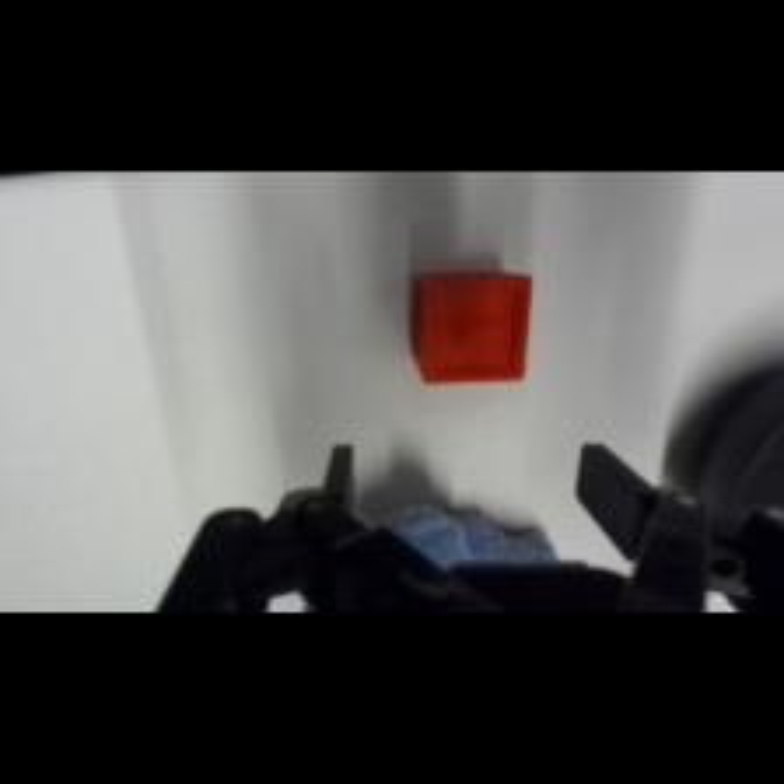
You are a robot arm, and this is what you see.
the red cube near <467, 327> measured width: 5.9 centimetres
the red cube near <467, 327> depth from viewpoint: 22.4 centimetres
